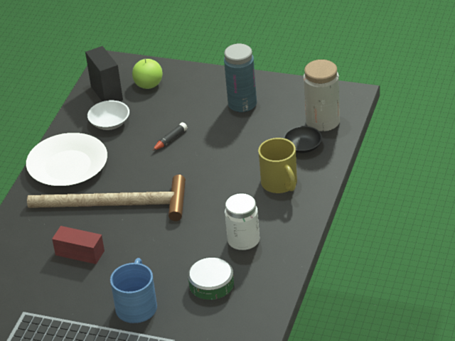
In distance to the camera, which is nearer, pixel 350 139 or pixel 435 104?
pixel 350 139

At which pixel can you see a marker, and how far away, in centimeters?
[170, 136], 315.1 centimeters

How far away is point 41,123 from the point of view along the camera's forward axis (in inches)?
170.91

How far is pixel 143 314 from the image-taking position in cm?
275.9

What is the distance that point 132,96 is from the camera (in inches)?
129.57

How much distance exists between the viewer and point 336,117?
10.288ft

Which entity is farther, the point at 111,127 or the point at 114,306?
the point at 111,127

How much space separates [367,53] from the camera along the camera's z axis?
14.702 ft

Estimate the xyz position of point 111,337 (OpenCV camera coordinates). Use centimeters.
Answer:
(-21.1, 30.4, 272.2)

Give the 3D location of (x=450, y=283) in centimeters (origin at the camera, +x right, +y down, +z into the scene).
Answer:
(55.5, 28.0, 373.1)

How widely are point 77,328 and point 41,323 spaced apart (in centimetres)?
7.1

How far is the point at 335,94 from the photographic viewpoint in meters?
3.10

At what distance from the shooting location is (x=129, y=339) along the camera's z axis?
271.5cm

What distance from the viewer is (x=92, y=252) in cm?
287.6

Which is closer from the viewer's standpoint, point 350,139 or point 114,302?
point 114,302

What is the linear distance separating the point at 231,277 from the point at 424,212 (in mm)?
1252

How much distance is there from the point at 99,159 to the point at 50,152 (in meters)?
0.11

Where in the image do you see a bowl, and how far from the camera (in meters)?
(108,114), 3.240 meters

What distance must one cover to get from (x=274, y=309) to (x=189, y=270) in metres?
0.18
